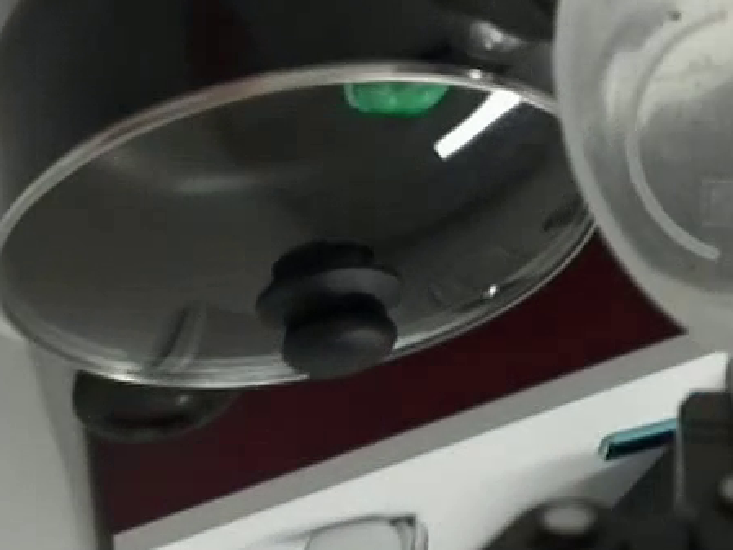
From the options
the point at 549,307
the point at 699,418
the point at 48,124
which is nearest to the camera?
the point at 699,418

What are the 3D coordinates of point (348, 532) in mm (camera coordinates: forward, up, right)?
(1322, -278, -17)

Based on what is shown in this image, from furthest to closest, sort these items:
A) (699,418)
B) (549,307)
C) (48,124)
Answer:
(549,307)
(48,124)
(699,418)

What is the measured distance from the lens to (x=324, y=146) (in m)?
0.475

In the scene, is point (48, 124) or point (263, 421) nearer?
point (48, 124)

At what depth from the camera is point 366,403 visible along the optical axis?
125.4 cm

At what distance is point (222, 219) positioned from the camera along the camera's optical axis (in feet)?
1.632

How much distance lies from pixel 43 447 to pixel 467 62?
0.843 meters

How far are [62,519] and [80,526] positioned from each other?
0.025 m

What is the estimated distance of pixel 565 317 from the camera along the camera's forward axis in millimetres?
1187

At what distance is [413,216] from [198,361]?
0.418 ft

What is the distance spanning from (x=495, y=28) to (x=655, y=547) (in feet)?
1.073

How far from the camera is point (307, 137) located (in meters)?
0.471

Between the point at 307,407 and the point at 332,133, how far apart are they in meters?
0.834

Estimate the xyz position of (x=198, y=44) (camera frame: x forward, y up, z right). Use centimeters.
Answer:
(43.6, 7.9, -5.5)

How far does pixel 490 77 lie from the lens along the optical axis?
1.428 ft

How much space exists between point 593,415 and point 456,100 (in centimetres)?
75.6

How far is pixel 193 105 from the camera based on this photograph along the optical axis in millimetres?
426

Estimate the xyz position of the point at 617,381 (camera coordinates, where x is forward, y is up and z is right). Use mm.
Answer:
(1126, -102, 238)

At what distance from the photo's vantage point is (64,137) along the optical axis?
44.7 cm

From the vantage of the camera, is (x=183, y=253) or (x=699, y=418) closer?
(x=699, y=418)

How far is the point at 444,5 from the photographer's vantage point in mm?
414

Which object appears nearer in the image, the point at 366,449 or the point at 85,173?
the point at 85,173
